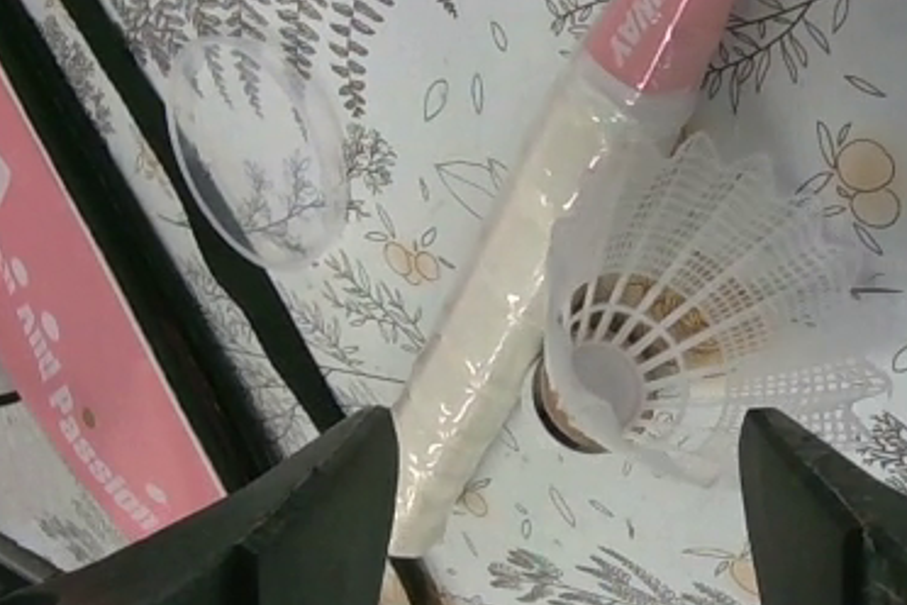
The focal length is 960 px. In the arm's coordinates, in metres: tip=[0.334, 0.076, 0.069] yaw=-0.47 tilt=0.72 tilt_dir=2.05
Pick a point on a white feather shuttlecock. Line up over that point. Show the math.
White feather shuttlecock: pixel (700, 306)
Where the gripper would land: (694, 323)
Offset right in the picture ≈ 0.000 m
Offset up in the picture ≈ 0.003 m
Picture right, in the arm's axes = (cos(yaw), sin(yaw)) = (cos(-0.47), sin(-0.47)) = (0.892, -0.453)
Picture up, in the arm's axes = (-sin(yaw), cos(yaw)) = (0.453, 0.892)
Move = offset right * picture right + offset up * picture up = 0.000 * (0.892, -0.453) + 0.003 * (0.453, 0.892) = (0.001, 0.003) m
Goal = tip + move = (0.334, 0.076) + (0.001, 0.003) = (0.335, 0.079) m
Length of the move = sqrt(0.001^2 + 0.003^2) = 0.003 m
Lined up before moving (within 0.02 m)? 0.003 < 0.02, so yes
